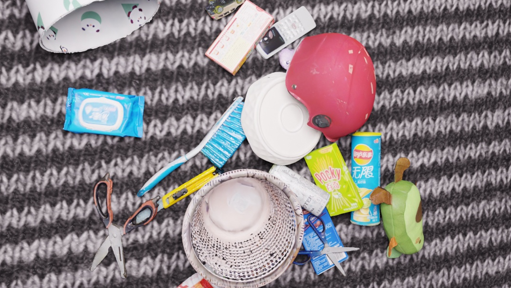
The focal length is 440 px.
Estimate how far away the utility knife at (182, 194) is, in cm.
96.5
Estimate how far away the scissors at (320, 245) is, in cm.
100.6
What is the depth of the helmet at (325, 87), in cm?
93.3
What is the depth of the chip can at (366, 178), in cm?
102.5
